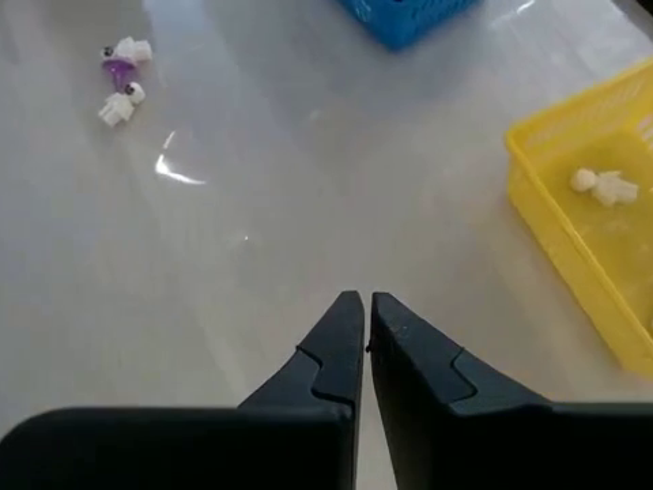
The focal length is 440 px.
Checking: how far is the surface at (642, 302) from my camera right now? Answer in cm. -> Approximately 24.3 centimeters.
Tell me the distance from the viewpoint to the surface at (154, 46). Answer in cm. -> The depth is 33.4 centimeters.
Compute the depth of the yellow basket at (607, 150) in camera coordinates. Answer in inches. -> It's roughly 10.5 inches from the lens.
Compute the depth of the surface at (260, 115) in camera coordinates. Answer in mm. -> Somewhere near 307 millimeters.
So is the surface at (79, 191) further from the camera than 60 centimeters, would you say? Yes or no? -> No.
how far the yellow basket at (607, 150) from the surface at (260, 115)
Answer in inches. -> They're about 8.8 inches apart.
